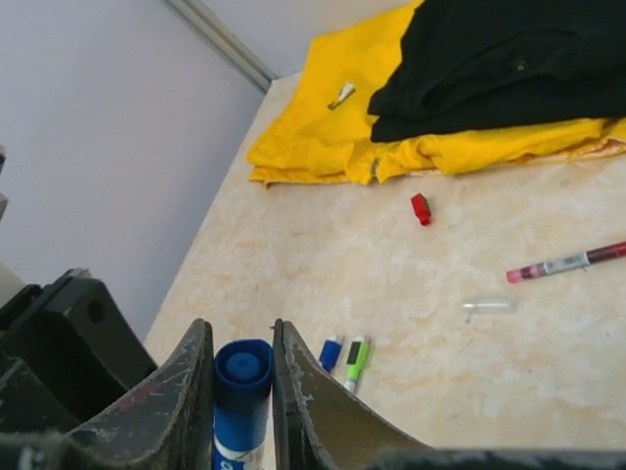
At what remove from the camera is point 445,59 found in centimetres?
57.8

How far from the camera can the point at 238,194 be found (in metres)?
0.821

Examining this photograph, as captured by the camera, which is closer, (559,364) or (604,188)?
(559,364)

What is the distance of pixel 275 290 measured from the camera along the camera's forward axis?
0.637 meters

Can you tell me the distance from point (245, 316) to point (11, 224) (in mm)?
356

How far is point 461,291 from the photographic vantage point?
466 mm

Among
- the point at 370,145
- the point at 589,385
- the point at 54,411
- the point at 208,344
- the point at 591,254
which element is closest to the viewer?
the point at 208,344

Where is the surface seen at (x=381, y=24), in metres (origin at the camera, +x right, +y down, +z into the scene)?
(0.088, -0.277, 0.734)

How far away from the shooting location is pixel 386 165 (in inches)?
22.85

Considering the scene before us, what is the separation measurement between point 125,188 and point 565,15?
2.009 ft

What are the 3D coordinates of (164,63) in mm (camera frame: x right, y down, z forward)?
(-241, -276, 863)

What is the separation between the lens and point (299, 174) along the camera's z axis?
2.303 ft

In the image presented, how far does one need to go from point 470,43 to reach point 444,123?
0.312ft

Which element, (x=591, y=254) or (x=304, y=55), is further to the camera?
(x=304, y=55)

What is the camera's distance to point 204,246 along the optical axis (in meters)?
0.809

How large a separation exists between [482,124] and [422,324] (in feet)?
0.620

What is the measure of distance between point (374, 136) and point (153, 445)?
1.841 feet

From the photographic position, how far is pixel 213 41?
0.915m

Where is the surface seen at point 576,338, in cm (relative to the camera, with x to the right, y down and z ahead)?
(18.0, 7.1, 38.5)

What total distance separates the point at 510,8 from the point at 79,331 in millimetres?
531

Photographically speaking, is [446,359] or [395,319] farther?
[395,319]

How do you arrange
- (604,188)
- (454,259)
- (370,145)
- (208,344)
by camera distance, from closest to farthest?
(208,344) → (604,188) → (454,259) → (370,145)

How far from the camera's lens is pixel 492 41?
54.6cm
